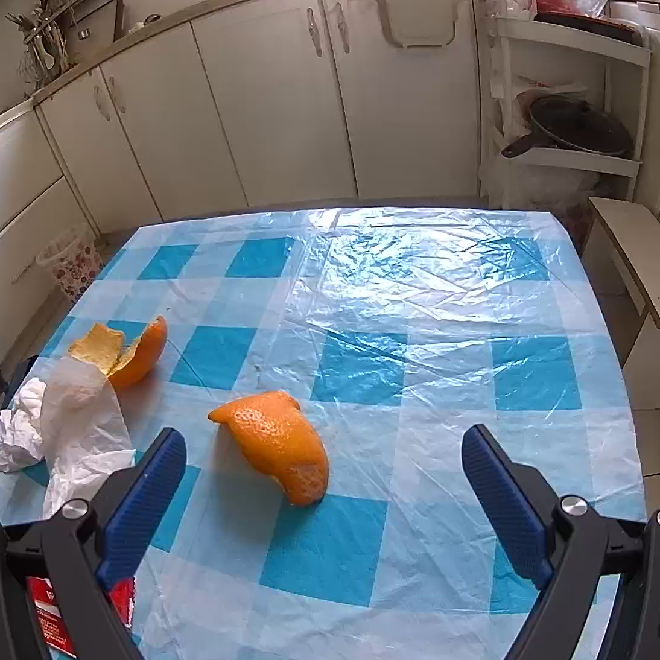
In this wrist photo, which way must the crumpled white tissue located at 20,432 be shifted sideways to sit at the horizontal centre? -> right
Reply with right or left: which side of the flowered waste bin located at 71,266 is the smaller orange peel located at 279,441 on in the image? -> right
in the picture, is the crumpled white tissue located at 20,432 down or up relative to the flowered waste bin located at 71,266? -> down
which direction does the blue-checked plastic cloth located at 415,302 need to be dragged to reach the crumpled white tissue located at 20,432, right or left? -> left
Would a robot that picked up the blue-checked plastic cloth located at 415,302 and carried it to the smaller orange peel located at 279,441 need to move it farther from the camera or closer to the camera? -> closer
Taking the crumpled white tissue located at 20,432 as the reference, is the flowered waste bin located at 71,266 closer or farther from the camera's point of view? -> farther
